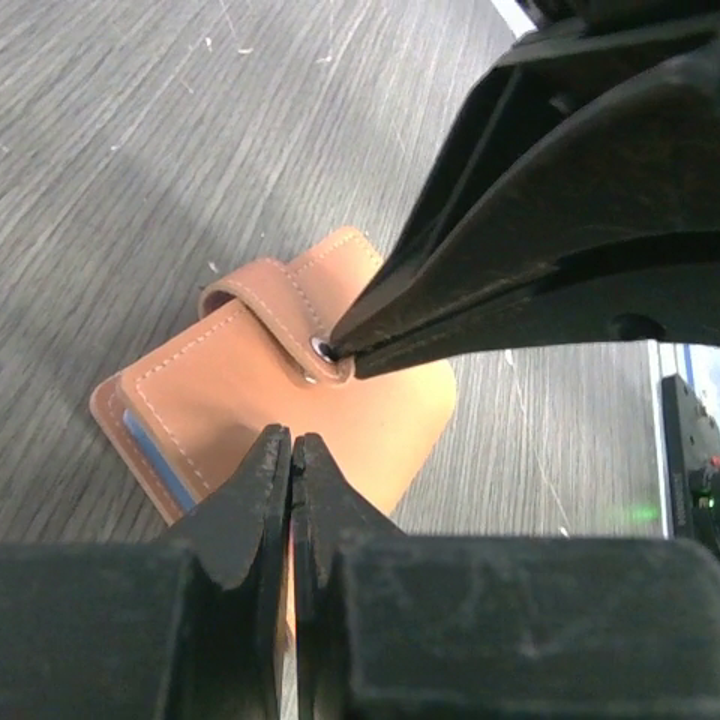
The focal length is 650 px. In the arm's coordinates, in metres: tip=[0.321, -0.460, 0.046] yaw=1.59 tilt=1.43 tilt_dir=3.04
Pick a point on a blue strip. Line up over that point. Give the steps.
Blue strip: pixel (147, 446)
Where the gripper would land: (288, 441)
Gap right in the image: about -0.027 m
Gap up in the image: about -0.004 m
Image right, in the arm's axes = (cos(yaw), sin(yaw)) = (cos(1.59), sin(1.59)) = (-0.019, 1.000)
Image up, in the arm's axes = (-sin(yaw), cos(yaw)) = (-1.000, -0.019)
Move = gap right * image right + gap up * image up = -0.027 * (-0.019, 1.000) + (-0.004) * (-1.000, -0.019) = (0.005, -0.027) m
Target = tip + move = (0.321, -0.460) + (0.005, -0.027) = (0.326, -0.487) m
Distance to move = sqrt(0.005^2 + (-0.027)^2) = 0.027 m
Lined up to begin with (within 0.02 m)? 0.027 >= 0.02, so no
